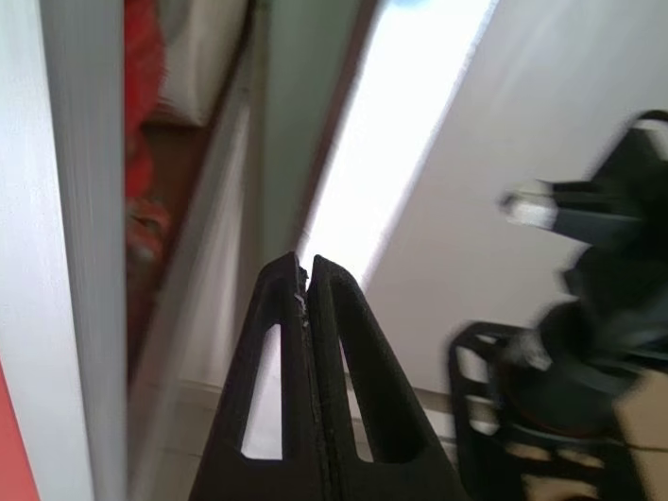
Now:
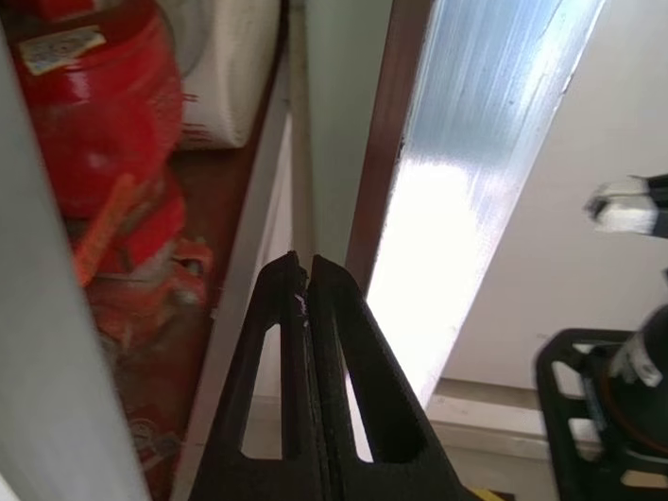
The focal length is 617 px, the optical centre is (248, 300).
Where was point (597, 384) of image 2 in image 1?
[498, 368]
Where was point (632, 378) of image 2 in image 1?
[526, 363]
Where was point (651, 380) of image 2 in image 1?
[542, 365]
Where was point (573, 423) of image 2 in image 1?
[471, 401]
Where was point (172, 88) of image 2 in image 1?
[157, 55]
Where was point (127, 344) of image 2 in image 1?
hidden
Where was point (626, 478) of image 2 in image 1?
[514, 450]
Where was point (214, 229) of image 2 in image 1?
[171, 197]
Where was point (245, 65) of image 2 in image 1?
[212, 50]
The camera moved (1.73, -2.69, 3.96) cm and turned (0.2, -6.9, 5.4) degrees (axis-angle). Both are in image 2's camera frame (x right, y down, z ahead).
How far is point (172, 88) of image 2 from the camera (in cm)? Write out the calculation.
Same point in image 1: (157, 55)
Lens distortion: small
Corrected for the turn = (157, 55) rotated by (-0.2, 6.9, -5.4) degrees = (210, 67)
Shift in x = 210 − 172 = 38 px
Pixels from centre = 210 − 248 = -38 px
Depth = (focal length × move right − pixels from centre × move ahead) ÷ shift = (617 × 1.73 − (-38) × 3.96) ÷ 38 = (1067.41 − (-150.48)) ÷ 38 = 1217.89 ÷ 38 = 32.0 cm
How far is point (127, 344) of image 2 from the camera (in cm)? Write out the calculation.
Same point in image 1: hidden, so can't triangulate
Depth by eye ≈ 41.4 cm
